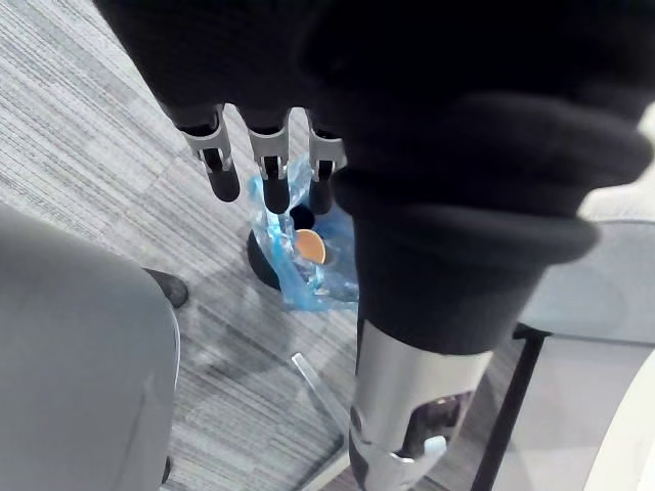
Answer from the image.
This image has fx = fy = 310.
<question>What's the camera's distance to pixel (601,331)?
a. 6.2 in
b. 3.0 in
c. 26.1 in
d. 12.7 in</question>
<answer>c. 26.1 in</answer>
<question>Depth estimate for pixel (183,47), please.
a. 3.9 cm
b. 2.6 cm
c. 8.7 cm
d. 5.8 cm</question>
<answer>d. 5.8 cm</answer>
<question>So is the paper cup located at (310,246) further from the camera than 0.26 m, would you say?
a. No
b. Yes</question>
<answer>b. Yes</answer>
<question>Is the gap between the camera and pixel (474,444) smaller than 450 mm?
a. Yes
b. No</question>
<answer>b. No</answer>
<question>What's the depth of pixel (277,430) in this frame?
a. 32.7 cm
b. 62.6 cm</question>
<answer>b. 62.6 cm</answer>
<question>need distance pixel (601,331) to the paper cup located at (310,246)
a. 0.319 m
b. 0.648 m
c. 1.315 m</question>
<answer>b. 0.648 m</answer>
